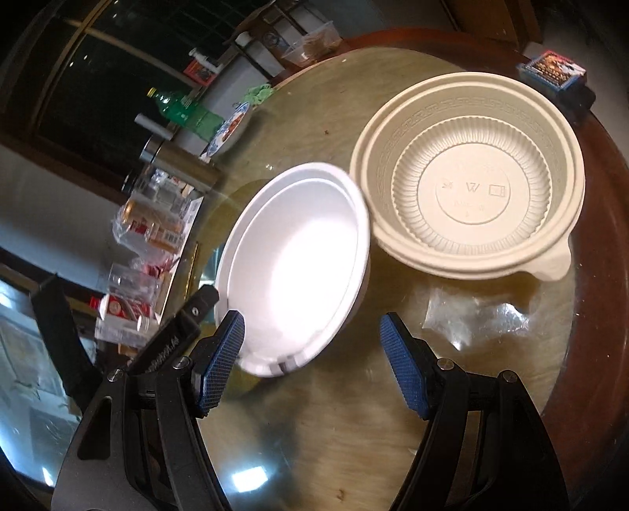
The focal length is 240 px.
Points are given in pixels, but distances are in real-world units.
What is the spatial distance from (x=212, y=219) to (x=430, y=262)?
41.4cm

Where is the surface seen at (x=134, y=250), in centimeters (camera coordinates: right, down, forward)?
(-43.0, -1.7, 47.2)

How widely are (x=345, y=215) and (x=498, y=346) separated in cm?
14.6

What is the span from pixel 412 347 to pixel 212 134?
86.0 cm

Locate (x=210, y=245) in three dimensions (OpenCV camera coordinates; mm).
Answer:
(-174, -20, 393)

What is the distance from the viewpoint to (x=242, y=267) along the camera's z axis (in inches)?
8.55

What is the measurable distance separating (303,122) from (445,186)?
315mm

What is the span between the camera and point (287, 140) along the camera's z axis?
38.7 centimetres

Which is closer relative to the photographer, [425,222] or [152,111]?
[425,222]

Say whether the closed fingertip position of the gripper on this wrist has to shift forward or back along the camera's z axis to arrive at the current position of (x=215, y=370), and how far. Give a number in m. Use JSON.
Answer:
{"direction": "back", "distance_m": 0.050}

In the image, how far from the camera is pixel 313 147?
32.7 centimetres

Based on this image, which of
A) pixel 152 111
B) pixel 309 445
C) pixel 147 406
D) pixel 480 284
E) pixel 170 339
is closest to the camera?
pixel 147 406

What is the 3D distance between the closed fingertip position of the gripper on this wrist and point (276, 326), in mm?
63

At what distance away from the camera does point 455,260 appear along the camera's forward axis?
0.089 meters

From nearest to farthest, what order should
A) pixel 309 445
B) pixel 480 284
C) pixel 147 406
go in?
pixel 147 406 < pixel 480 284 < pixel 309 445

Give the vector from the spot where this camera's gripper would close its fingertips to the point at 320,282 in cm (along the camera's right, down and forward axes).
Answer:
(0.6, -1.8, 5.0)

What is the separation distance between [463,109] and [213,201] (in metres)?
0.513

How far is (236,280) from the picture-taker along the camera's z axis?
21.4cm

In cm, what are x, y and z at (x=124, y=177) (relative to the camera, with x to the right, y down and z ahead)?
(-132.4, -56.7, 126.9)

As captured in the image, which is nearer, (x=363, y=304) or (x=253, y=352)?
(x=253, y=352)

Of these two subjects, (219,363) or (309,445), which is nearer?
(219,363)

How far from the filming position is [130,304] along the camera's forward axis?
1.595 feet

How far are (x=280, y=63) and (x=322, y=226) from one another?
1.329 meters

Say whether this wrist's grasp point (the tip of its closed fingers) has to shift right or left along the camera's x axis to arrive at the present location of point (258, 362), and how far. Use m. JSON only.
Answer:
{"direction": "left", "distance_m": 0.035}

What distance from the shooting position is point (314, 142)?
0.331 metres

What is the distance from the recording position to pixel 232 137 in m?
0.489

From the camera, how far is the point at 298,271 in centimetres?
19.8
